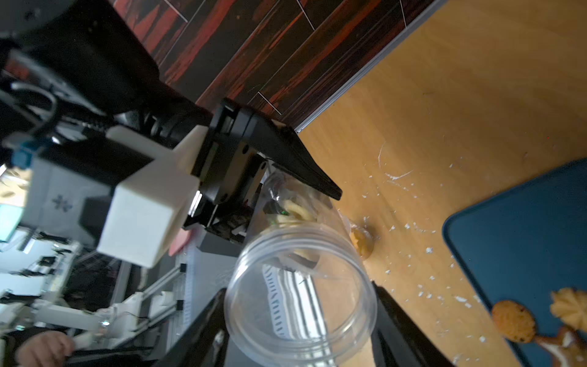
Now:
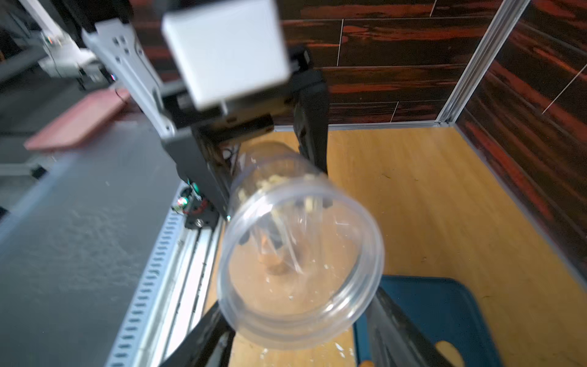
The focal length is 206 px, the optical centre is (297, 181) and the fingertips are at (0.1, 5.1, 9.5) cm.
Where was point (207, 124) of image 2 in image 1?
[214, 213]
